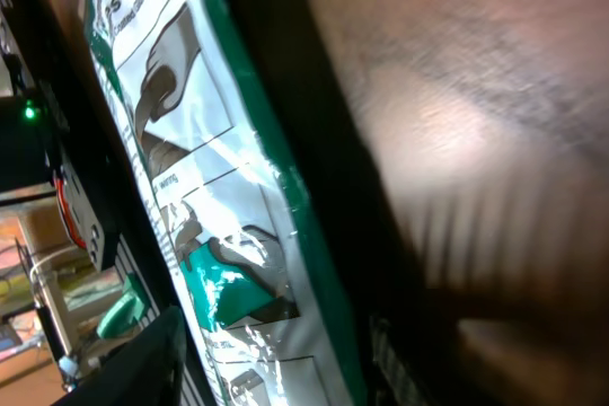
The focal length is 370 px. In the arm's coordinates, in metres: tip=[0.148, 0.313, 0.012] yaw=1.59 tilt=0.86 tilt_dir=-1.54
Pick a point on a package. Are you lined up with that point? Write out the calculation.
Package: at (266, 309)
Going straight down, the gripper lands at: (264, 335)
Error right in the image ≈ 0.001 m
Error up in the image ≈ 0.009 m
Image right, in the arm's axes = (cos(yaw), sin(yaw)) = (cos(1.59), sin(1.59)) = (-0.019, 1.000)
Image up, in the arm's axes = (-sin(yaw), cos(yaw)) = (-1.000, -0.019)
Move = error right * image right + error up * image up = 0.001 * (-0.019, 1.000) + 0.009 * (-1.000, -0.019) = (-0.009, 0.001) m
New position = tip + move = (0.148, 0.313) + (-0.009, 0.001) = (0.139, 0.314) m
Length of the move = sqrt((-0.009)^2 + 0.001^2) = 0.009 m
Lined up (within 0.02 m)? 0.009 < 0.02, so yes
